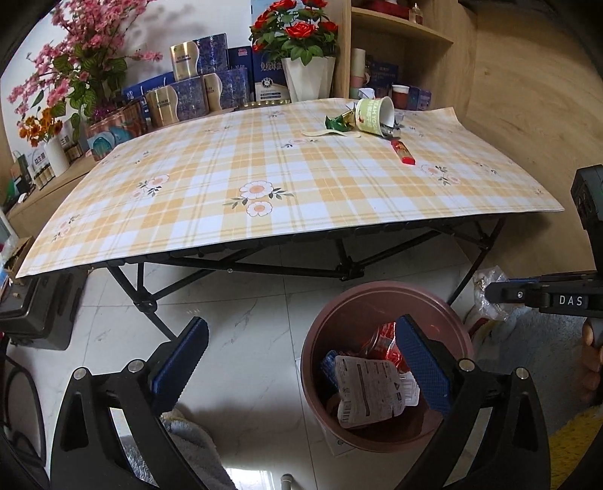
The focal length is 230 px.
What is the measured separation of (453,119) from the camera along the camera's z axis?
635mm

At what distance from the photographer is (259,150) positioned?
344 mm

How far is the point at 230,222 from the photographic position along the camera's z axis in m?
0.220

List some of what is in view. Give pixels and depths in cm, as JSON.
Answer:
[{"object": "green wrapper", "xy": [337, 121], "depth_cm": 40.1}, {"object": "red stick packet", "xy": [403, 152], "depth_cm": 33.1}, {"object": "white wrapper", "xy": [369, 392], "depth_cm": 28.4}, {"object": "checked table", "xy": [263, 181], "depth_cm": 27.4}, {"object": "tipped paper cup", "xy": [372, 114], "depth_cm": 35.7}, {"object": "brown round bin", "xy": [377, 301], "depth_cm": 36.8}]

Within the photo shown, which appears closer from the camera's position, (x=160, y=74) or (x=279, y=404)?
(x=279, y=404)

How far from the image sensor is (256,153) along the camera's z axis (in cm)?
33.7

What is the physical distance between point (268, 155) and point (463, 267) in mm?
895

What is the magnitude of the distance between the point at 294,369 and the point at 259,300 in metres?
0.253

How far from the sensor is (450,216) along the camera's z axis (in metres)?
0.229

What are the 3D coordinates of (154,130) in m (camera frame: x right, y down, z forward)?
(-0.567, -0.471, 0.686)

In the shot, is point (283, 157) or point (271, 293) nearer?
point (283, 157)

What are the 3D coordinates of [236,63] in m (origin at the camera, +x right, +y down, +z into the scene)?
(-0.247, -0.731, 0.660)

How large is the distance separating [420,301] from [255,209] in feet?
0.976

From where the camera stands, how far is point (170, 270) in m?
0.807

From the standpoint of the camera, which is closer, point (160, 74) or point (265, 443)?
point (265, 443)

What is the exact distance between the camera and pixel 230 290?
2.462ft

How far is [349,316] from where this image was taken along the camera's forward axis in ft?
1.216

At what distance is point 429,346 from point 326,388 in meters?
0.327
